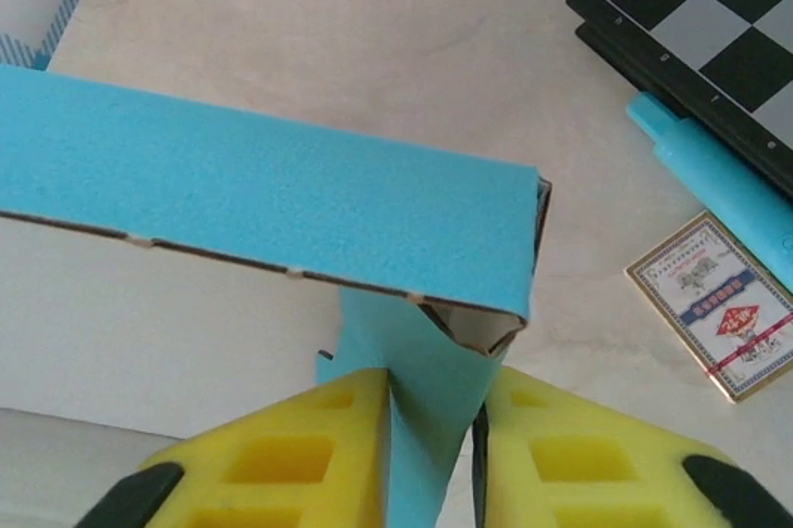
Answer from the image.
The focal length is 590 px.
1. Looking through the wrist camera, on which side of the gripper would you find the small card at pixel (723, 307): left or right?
Right
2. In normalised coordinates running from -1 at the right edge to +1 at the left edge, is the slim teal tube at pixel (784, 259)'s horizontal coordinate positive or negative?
Negative
